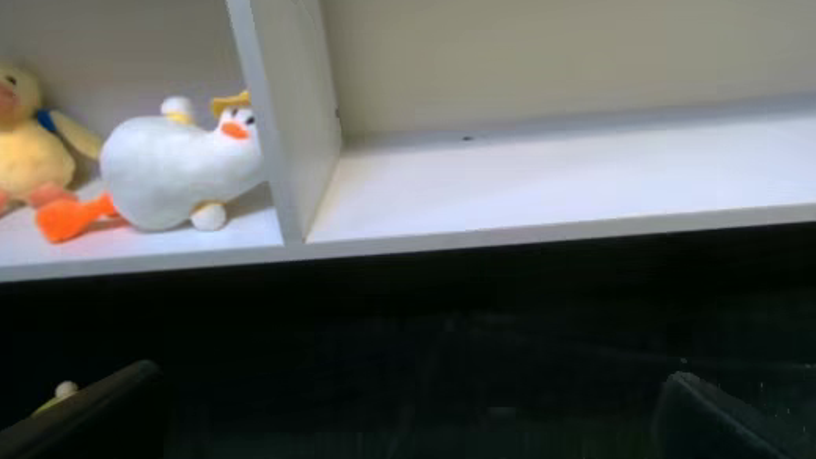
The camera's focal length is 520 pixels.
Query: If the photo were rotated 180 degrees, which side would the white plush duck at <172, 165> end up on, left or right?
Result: Right.
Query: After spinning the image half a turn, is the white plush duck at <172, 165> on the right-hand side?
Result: Yes.
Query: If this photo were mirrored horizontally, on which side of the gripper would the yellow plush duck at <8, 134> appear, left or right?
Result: Right.
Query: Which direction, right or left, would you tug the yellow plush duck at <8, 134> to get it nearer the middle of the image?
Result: Right.
